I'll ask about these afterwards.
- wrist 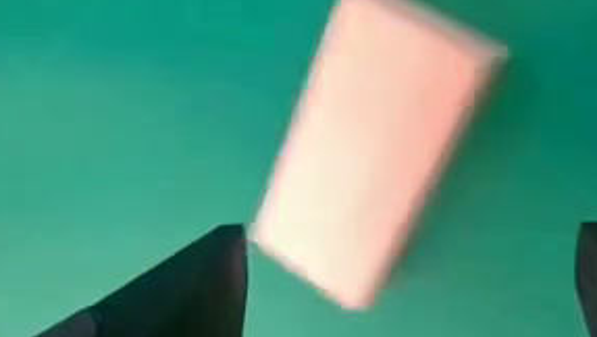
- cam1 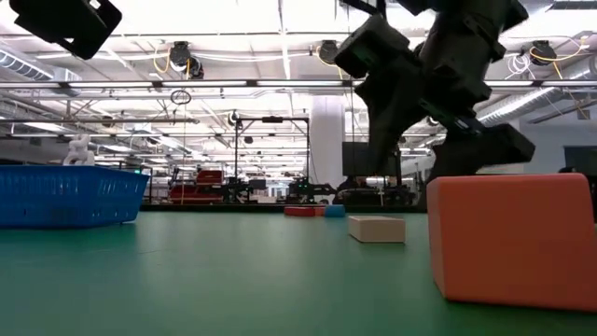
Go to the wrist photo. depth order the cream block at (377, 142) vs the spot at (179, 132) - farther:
The spot at (179, 132)
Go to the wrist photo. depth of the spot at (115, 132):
21 cm
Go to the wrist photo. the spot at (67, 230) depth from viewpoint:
24 cm
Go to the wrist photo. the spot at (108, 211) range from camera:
22 cm
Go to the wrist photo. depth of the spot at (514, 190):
14 cm
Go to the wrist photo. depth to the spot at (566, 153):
13 cm
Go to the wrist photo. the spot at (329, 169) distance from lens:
15 cm
